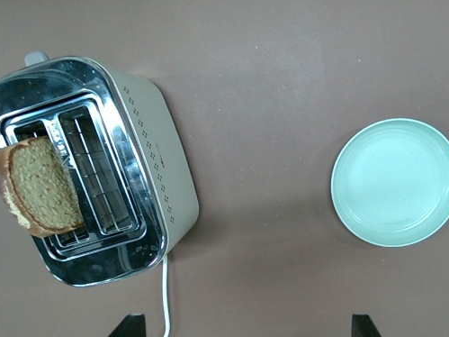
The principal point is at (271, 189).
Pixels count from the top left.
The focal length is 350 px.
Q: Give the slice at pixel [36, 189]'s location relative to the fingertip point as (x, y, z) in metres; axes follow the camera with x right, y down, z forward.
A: (-0.234, -0.062, 0.195)
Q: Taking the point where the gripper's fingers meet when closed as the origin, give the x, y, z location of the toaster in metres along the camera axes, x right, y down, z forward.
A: (-0.166, -0.136, 0.204)
